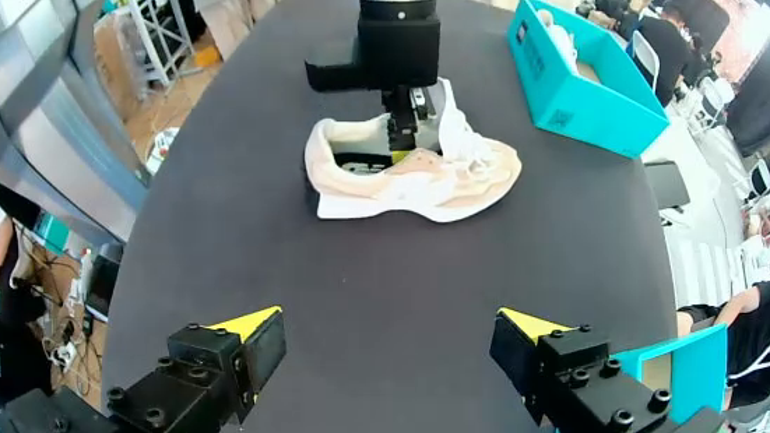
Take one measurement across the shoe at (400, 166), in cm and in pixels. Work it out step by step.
Actual span: about 21.7 cm
Endpoints: (319, 195), (484, 137)
Span in the image = sqrt((484 - 319)^2 + (195 - 137)^2) = 175 px
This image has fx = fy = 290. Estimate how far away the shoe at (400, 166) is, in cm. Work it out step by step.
Depth = focal length * actual span / span in the image = 290 * 21.7 / 175 = 36.0 cm
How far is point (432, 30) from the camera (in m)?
0.194
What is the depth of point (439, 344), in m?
0.313
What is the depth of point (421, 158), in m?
0.295
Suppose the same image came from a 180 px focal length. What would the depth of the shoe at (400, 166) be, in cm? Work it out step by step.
Depth = focal length * actual span / span in the image = 180 * 21.7 / 175 = 22.3 cm
